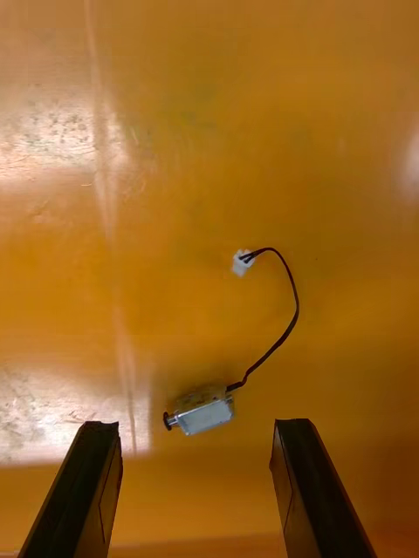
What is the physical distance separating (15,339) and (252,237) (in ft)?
0.31

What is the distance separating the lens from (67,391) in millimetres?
132

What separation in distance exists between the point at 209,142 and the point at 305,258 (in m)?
0.05

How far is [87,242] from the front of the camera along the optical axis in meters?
0.12

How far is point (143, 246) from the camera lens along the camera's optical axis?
117 mm

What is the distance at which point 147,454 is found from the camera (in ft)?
0.47

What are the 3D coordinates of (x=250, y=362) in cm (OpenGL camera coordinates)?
(1.9, -3.5, -13.2)

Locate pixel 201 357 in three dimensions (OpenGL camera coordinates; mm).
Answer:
(0, -33, -130)

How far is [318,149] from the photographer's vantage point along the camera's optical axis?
11.0cm

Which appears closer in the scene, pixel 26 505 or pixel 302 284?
pixel 302 284

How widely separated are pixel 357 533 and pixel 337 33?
5.00 inches

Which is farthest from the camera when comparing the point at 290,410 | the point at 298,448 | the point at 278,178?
the point at 290,410

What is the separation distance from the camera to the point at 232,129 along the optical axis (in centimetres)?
10.7

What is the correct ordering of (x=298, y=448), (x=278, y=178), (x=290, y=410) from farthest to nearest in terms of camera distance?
1. (x=290, y=410)
2. (x=278, y=178)
3. (x=298, y=448)

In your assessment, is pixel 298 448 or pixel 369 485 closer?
pixel 298 448

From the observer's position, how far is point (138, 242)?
0.382ft

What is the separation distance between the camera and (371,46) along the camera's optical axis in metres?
0.10

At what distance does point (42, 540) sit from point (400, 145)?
141mm

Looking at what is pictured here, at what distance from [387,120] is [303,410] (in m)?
0.11

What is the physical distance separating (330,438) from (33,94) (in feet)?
0.55

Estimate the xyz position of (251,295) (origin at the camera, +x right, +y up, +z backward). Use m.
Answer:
(0.018, -0.009, -0.124)

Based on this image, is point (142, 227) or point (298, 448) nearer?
point (298, 448)

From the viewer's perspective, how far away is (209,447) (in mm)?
143
